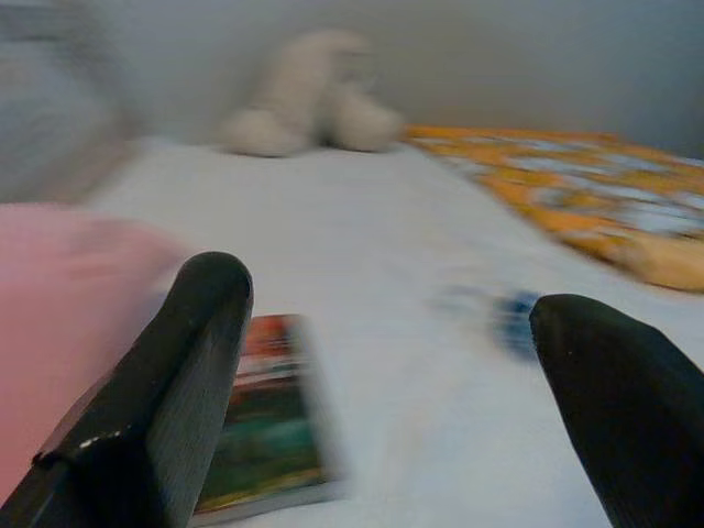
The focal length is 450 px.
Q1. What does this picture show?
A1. Two black gripper fingers reach over a white, bed-like surface with a pink item, a book or magazine, a small blue object, a patterned orange cloth and a pale plush toy on it, all rather blurry.

Q2. What's the depth to the book at <270, 424>, in centimetres? Leave out the unit.
A2. 34.9

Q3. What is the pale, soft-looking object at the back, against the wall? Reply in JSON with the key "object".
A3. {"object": "plush toy"}

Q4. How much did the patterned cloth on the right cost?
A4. I can't tell its price from a photo.

